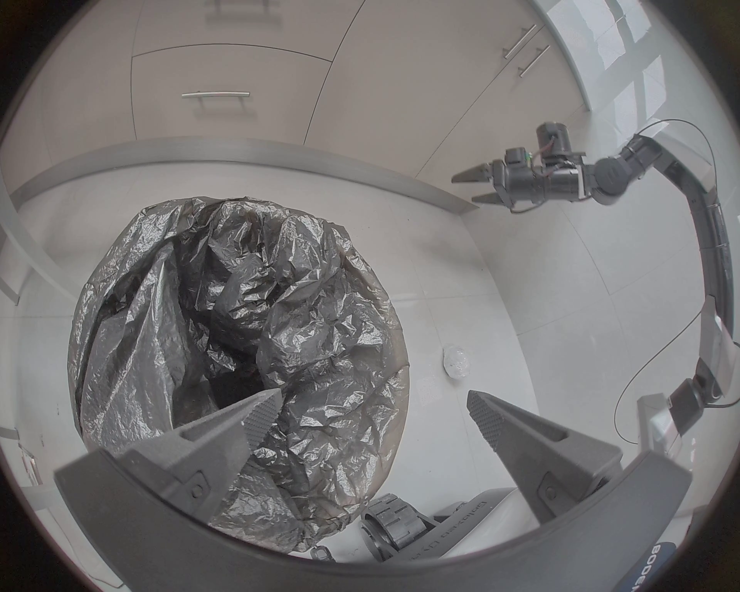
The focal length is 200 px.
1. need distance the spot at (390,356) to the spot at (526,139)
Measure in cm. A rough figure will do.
87cm.
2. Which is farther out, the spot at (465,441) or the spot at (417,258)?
The spot at (417,258).
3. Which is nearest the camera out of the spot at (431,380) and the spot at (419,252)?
The spot at (431,380).
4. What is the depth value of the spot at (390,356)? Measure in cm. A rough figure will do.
14cm.
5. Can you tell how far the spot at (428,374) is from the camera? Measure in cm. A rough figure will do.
44cm.
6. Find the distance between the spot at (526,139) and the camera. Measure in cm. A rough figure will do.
47cm.
